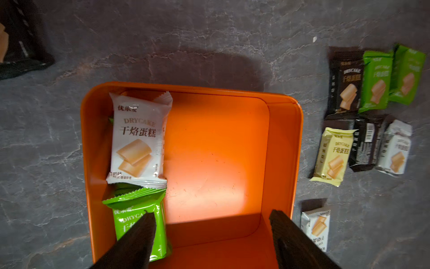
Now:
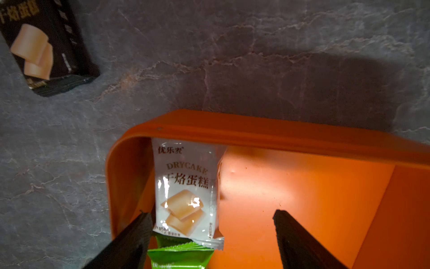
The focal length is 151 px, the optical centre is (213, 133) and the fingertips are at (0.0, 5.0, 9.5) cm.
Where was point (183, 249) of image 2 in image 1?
[137, 196]
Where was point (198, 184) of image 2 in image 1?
[147, 134]
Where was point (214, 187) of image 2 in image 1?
[160, 136]
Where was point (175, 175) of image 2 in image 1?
[130, 128]
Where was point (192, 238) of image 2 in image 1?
[142, 182]
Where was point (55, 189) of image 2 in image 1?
out of view
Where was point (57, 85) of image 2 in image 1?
[9, 69]
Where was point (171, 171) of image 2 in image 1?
[127, 125]
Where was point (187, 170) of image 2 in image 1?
[140, 124]
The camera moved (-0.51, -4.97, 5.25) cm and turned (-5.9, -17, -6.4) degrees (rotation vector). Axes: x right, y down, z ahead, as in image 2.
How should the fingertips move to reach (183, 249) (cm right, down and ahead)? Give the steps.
In image 1: (137, 196)
Lens distortion: small
Without the rotation = (137, 196) rotated by (5.9, 17, 6.4) degrees = (184, 168)
Shift in y = 168 - 249 = -81 px
Pixels from centre = 168 - 133 = 35 px
Depth = (focal length * move down - pixels from centre * move ahead) / shift = (151 * (-4.97) - 35 * 5.25) / (-81) = (-750.47 - 183.75) / (-81) = -934.22 / (-81) = 11.5 cm
Right of the camera ≈ -2.3 cm
Down from the camera ≈ 8.3 cm
Offset = (right, down, depth) - fingertips = (-2.3, 8.3, 11.5) - (0.0, 5.0, 9.5) = (-2.3, 3.3, 2.0) cm
If I closed now, would that point be between the fingertips? no
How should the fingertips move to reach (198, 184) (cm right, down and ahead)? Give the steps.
In image 1: (147, 134)
Lens distortion: small
Without the rotation = (147, 134) rotated by (5.9, 17, 6.4) degrees = (196, 114)
Shift in y = 114 - 184 = -70 px
Pixels from centre = 114 - 133 = -19 px
Depth = (focal length * move down - pixels from centre * move ahead) / shift = (151 * (-4.97) - (-19) * 5.25) / (-70) = (-750.47 - (-99.75)) / (-70) = -650.72 / (-70) = 9.3 cm
Right of the camera ≈ -1.0 cm
Down from the camera ≈ 2.9 cm
Offset = (right, down, depth) - fingertips = (-1.0, 2.9, 9.3) - (0.0, 5.0, 9.5) = (-1.0, -2.1, -0.2) cm
If I closed now, would that point be between the fingertips? no
